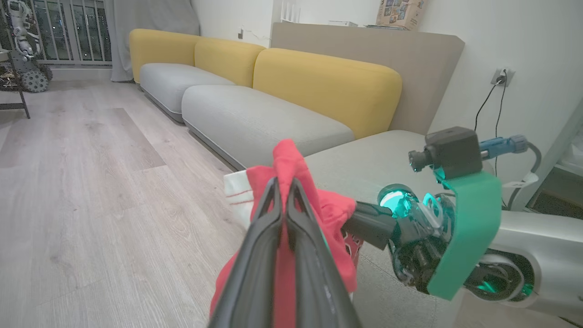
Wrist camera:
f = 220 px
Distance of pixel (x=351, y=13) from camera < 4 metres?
yes
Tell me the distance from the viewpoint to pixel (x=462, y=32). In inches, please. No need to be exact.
around 49 inches
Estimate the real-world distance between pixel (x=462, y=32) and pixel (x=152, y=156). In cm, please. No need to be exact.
around 195 centimetres
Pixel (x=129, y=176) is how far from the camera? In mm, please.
around 1097 millimetres
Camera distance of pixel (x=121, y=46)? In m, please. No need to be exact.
around 2.64 metres
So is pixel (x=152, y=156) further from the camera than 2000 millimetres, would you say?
no
